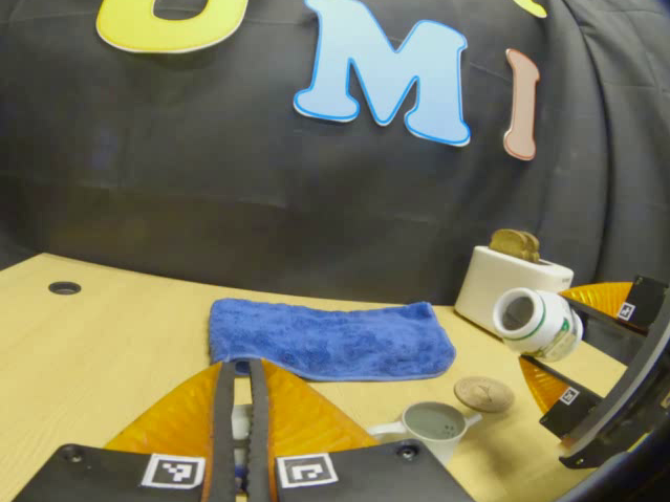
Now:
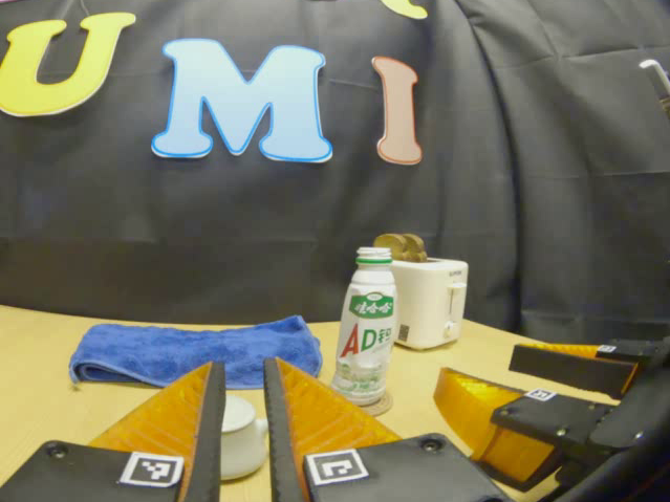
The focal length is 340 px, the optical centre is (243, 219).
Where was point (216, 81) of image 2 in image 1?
[363, 43]
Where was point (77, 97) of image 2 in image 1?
[208, 37]
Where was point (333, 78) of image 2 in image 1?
[473, 62]
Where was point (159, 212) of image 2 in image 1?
[294, 175]
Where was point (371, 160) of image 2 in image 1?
[497, 151]
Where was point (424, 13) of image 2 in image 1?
[543, 12]
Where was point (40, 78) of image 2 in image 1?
[158, 12]
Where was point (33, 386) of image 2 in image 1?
[168, 382]
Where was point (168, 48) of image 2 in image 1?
[310, 0]
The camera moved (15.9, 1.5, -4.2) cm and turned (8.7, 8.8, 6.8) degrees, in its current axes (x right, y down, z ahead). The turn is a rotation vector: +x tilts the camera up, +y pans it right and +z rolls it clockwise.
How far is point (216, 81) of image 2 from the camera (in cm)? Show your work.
Match in image 1: (363, 43)
Lens distortion: too large to triangulate
Depth ≈ 67.4 cm
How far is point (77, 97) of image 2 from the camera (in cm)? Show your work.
Match in image 1: (208, 37)
Lens distortion: too large to triangulate
Depth ≈ 60.9 cm
